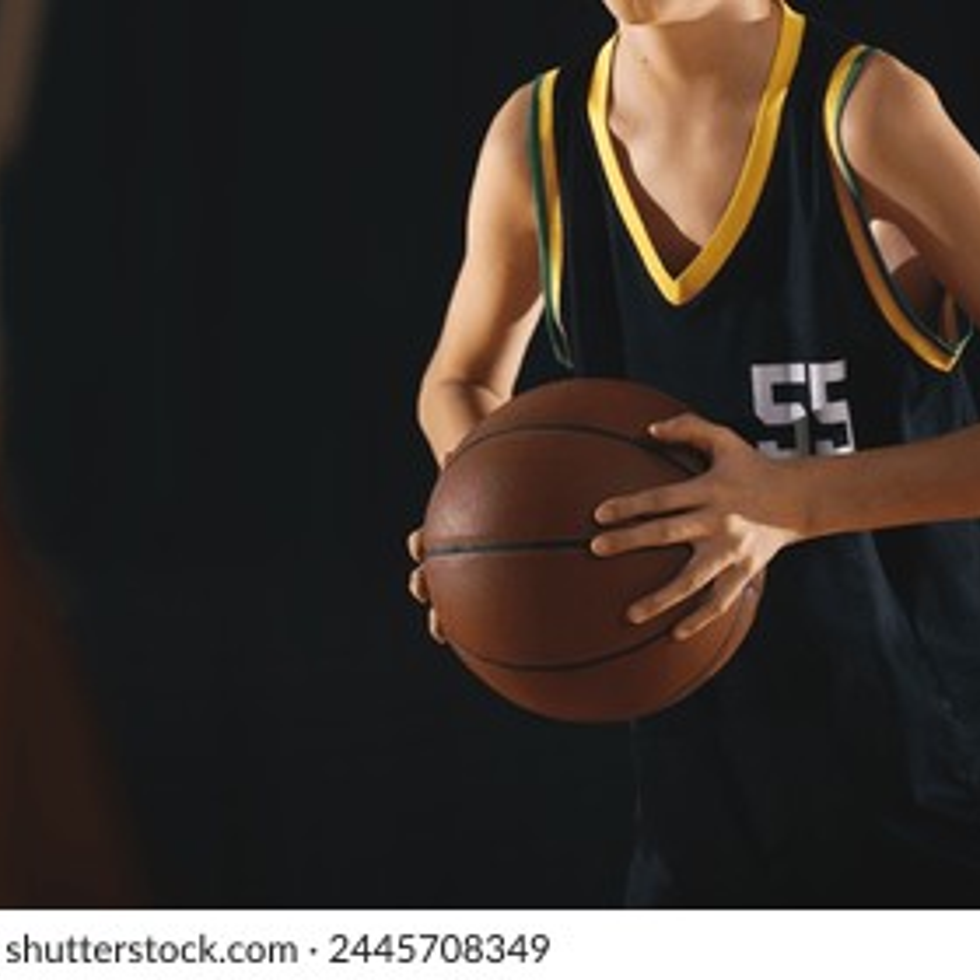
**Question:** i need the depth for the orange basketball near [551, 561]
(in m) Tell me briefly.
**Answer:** Estimated at 2.12 m.

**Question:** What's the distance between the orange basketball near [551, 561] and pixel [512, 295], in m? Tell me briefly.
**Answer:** Just about 0.41 m.

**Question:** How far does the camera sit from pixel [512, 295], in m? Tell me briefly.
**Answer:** 2.48 m.

